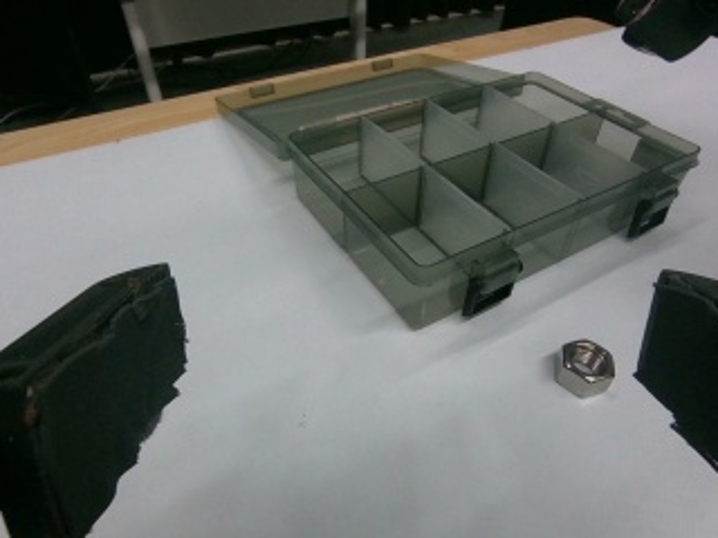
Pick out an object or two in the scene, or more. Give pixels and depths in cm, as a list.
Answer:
- loose nut [586, 368]: 19.6 cm

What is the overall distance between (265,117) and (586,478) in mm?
315

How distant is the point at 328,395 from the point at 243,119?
0.23m

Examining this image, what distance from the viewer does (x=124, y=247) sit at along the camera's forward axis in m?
0.27

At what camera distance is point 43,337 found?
0.214ft

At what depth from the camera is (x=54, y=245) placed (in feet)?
0.88

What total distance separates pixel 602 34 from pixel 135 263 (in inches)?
20.76

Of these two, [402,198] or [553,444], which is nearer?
[553,444]

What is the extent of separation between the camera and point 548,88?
33.7cm

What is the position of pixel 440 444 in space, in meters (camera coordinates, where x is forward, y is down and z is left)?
(0.185, 0.067, -0.031)

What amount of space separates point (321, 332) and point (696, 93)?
0.41 m

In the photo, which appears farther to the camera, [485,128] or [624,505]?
[485,128]

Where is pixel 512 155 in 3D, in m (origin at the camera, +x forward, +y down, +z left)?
(0.261, -0.061, -0.083)

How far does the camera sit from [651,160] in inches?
11.17

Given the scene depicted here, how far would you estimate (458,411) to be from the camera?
195 mm

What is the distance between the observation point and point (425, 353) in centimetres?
21.7

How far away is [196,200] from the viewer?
299 millimetres

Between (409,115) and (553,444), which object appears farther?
(409,115)
